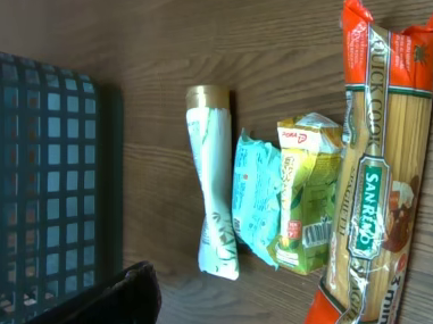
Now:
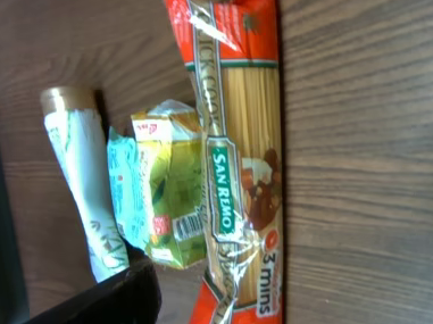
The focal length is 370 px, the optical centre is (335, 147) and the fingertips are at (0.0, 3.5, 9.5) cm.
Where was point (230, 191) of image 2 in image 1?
[375, 210]
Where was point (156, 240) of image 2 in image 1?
[286, 243]
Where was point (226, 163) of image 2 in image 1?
[378, 183]
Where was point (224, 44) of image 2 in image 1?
[395, 72]
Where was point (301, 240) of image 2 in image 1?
[425, 267]
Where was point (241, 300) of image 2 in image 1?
[365, 317]
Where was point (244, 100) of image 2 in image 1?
[403, 126]
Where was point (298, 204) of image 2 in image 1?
[428, 232]
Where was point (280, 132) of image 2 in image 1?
[424, 160]
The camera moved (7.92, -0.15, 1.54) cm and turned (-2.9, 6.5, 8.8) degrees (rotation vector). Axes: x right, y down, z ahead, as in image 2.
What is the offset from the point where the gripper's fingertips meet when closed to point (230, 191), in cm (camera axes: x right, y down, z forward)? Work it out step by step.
In image 1: (375, 210)
Lens distortion: small
Without the rotation = (375, 210) rotated by (2.9, -6.5, -8.8) degrees = (340, 187)
Parallax in x = 340 - 230 = 110 px
Pixels from centre = 340 - 335 = 5 px
Depth = (focal length * move right - pixels from centre * move ahead) / parallax = (370 * 7.92 - 5 * 1.54) / 110 = (2930.4 - 7.7) / 110 = 2922.7 / 110 = 26.6 cm
Right of the camera = (x - centre x) * depth / focal length = (230 - 335) * 26.6 / 370 = -7.5 cm
Down from the camera = (y - centre y) * depth / focal length = (191 - 147) * 26.6 / 370 = 3.2 cm
Offset = (right, down, depth) - fingertips = (-7.5, 3.2, 26.6) - (0.0, 3.5, 9.5) = (-7.5, -0.3, 17.1) cm
Is that point where the fingertips would close? no
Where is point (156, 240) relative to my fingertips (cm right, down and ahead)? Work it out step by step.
In image 1: (286, 243)
Lens distortion: small
Without the rotation = (286, 243) rotated by (2.9, -6.5, -8.8) degrees = (258, 235)
Parallax in x = 258 - 156 = 102 px
Pixels from centre = 258 - 335 = -77 px
Depth = (focal length * move right - pixels from centre * move ahead) / parallax = (370 * 7.92 - (-77) * 1.54) / 102 = (2930.4 - (-118.58)) / 102 = 3048.98 / 102 = 29.9 cm
Right of the camera ~ -14.6 cm
Down from the camera ~ 7.6 cm
Offset = (right, down, depth) - fingertips = (-14.6, 7.6, 29.9) - (0.0, 3.5, 9.5) = (-14.6, 4.1, 20.4) cm
Is that point where the fingertips would close? no
